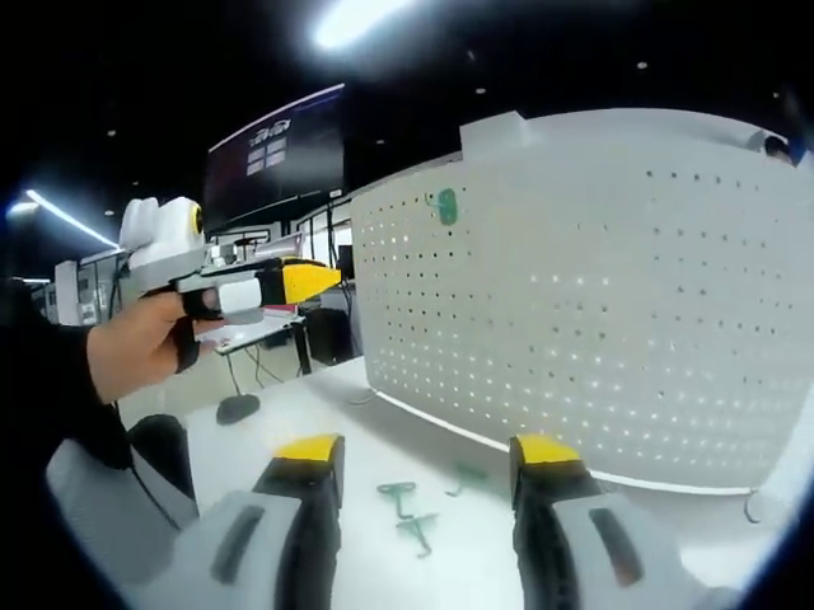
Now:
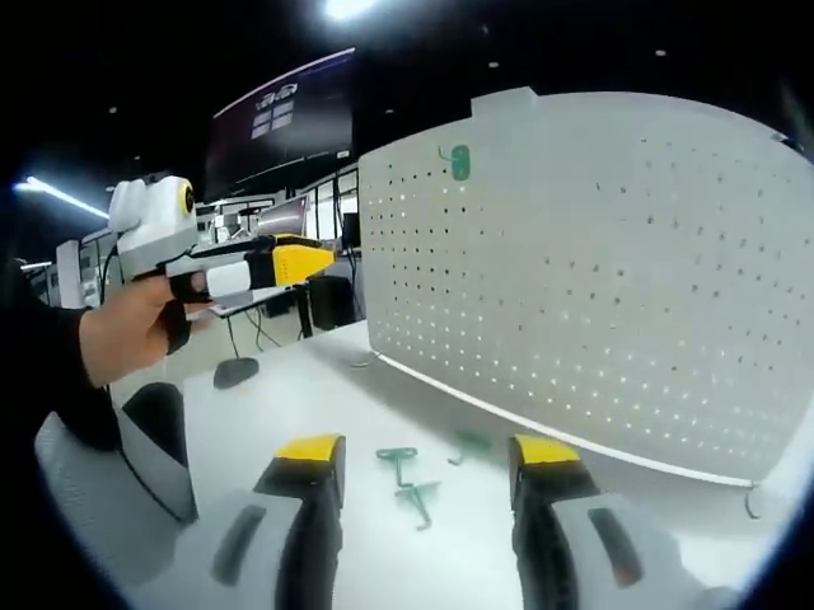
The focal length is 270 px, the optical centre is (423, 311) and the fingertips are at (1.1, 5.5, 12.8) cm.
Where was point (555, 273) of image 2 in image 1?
[541, 312]
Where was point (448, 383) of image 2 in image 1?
[446, 419]
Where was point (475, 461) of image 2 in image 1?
[472, 492]
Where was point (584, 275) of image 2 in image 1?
[569, 313]
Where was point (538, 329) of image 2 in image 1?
[527, 365]
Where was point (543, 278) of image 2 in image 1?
[530, 317]
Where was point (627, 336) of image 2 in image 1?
[614, 367]
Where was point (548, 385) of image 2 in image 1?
[540, 418]
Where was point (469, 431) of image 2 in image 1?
[467, 464]
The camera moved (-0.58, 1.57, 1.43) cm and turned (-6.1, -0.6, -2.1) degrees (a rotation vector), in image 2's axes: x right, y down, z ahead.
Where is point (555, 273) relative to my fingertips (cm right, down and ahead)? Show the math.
Match in image 1: (541, 312)
Lens distortion: too large to triangulate
Estimated depth ≈ 24.2 cm
Right of the camera ≈ 13.0 cm
Down from the camera ≈ -3.7 cm
Offset = (right, down, depth) - fingertips = (13.0, -3.7, 24.2) - (1.1, 5.5, 12.8) = (11.9, -9.2, 11.4) cm
Is that point where the fingertips would close? no
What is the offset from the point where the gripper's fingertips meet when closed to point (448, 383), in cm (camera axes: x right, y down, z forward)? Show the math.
Match in image 1: (446, 419)
Lens distortion: small
Corrected for the turn = (446, 419) rotated by (6.1, 0.6, 2.1) degrees = (445, 388)
Parallax in y = 388 - 383 = 5 px, too small to triangulate
Estimated depth ≈ 38.5 cm
Right of the camera ≈ 3.6 cm
Down from the camera ≈ 10.5 cm
Offset = (right, down, depth) - fingertips = (3.6, 10.5, 38.5) - (1.1, 5.5, 12.8) = (2.5, 5.0, 25.7) cm
Is that point where the fingertips would close? no
